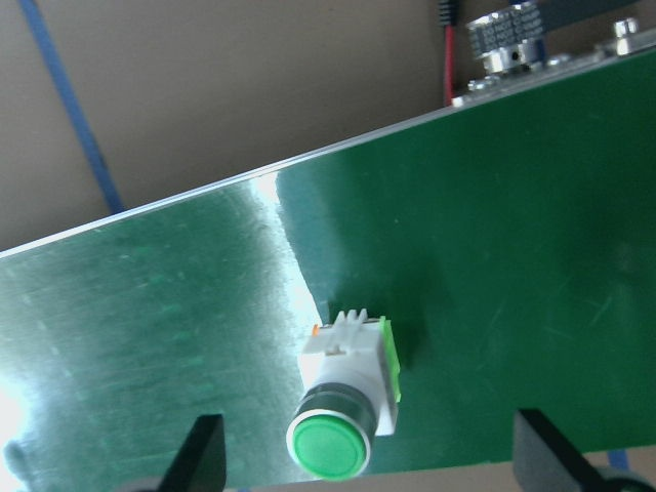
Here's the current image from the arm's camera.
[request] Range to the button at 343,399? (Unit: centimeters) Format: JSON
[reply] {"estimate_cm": 17.2}
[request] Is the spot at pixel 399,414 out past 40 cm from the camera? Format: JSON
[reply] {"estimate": false}
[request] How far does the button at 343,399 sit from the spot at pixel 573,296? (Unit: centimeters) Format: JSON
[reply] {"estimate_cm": 9.6}
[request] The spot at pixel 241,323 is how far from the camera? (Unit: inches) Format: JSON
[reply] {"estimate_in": 8.7}
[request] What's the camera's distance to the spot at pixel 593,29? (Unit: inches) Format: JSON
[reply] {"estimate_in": 8.2}
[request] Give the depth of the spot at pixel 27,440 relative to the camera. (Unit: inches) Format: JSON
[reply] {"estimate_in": 10.9}
